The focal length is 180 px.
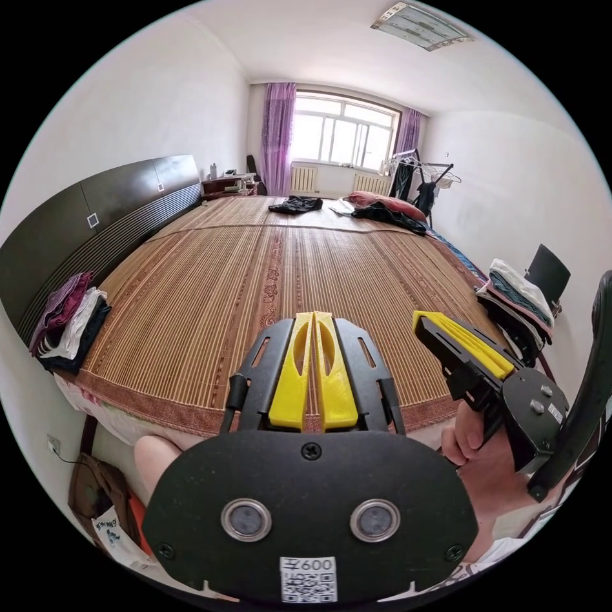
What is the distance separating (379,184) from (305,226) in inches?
255.67

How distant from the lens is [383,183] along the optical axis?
19.255 feet

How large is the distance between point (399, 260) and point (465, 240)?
15.649ft

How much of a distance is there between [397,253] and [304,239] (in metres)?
0.79

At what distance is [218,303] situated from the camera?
879 millimetres

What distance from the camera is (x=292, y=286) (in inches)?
39.57

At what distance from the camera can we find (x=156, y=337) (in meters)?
0.68

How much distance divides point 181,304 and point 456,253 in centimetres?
259.8

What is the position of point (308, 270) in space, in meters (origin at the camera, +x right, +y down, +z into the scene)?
(0.014, -0.225, 1.129)

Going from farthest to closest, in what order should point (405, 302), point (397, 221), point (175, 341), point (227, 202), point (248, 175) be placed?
point (248, 175) > point (227, 202) > point (397, 221) > point (405, 302) > point (175, 341)

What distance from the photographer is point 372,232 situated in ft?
5.57

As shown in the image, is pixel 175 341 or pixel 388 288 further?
pixel 388 288

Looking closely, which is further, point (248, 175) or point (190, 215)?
point (248, 175)

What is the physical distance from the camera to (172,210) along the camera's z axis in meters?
2.07

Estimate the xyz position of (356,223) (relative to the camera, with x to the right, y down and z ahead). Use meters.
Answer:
(0.556, -0.927, 1.886)

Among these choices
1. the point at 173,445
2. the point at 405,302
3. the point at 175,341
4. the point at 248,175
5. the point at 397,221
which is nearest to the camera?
the point at 173,445

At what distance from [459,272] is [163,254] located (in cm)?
261.1

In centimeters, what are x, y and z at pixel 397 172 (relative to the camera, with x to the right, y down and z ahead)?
(255.4, -380.6, 397.8)

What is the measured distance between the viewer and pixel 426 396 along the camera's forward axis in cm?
56.7

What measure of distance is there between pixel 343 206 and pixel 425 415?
262.3cm

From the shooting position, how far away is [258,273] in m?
1.08

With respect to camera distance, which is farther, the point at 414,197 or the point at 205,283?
the point at 414,197

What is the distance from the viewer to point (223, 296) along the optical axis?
3.006ft
